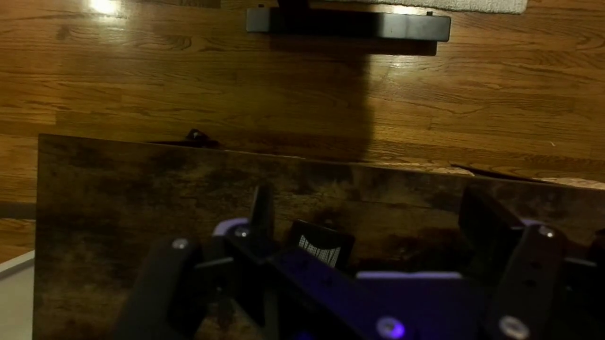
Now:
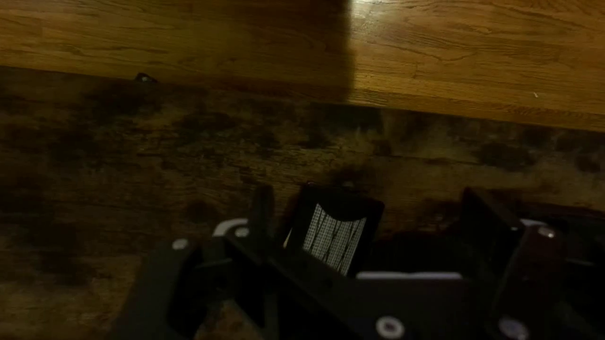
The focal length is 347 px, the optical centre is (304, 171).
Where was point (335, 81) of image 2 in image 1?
[356, 134]
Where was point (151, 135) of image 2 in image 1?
[190, 184]
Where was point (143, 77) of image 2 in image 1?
[195, 133]
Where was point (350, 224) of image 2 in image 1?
[328, 251]
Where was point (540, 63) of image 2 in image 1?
[554, 115]
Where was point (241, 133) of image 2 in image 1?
[250, 183]
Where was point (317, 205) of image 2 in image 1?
[302, 236]
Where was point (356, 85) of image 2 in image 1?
[375, 136]
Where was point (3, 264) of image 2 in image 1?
[88, 271]
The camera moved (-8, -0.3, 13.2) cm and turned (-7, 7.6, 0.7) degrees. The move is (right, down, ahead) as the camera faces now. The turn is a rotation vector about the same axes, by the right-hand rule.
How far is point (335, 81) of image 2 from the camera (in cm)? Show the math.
In image 1: (356, 134)
Lens distortion: small
Without the rotation = (356, 134) rotated by (7, -7.6, -0.7) degrees = (309, 91)
Shift in x = 309 - 335 = -26 px
Pixels from centre = 309 - 304 = 5 px
Depth = (focal length · move right - pixels from centre · move ahead) / shift = (347 · (-8) - 5 · 13.2) / (-26) = (-2776 - 66) / (-26) = -2842 / (-26) = 109.3 cm
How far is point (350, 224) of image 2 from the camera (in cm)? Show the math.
In image 1: (328, 251)
Lens distortion: small
Without the rotation = (328, 251) rotated by (7, -7.6, -0.7) degrees = (283, 207)
Shift in x = 283 - 350 = -67 px
Pixels from centre = 283 - 304 = -21 px
Depth = (focal length · move right - pixels from centre · move ahead) / shift = (347 · (-8) - (-21) · 13.2) / (-67) = (-2776 - (-277.2)) / (-67) = -2498.8 / (-67) = 37.3 cm
